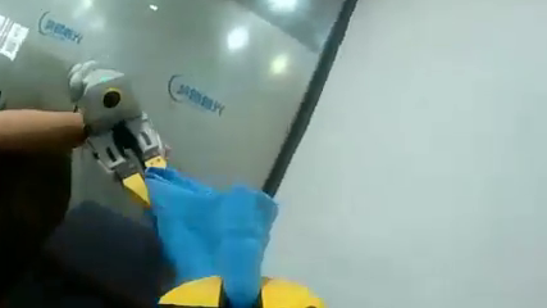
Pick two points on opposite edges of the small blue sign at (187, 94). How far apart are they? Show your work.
Actual size ~ 21.5 cm
Edges: (169, 82), (213, 112)
Size in the image = sqrt((213 - 169)**2 + (112 - 82)**2) = 53 px
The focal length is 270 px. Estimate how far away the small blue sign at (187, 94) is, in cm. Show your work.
Depth = focal length * actual size / size in the image = 270 * 21.5 / 53 = 109.5 cm
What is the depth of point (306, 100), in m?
1.170
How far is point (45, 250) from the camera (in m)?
0.453
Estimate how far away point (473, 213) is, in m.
0.379
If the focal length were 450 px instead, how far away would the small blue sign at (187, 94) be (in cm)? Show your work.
Depth = focal length * actual size / size in the image = 450 * 21.5 / 53 = 182.5 cm
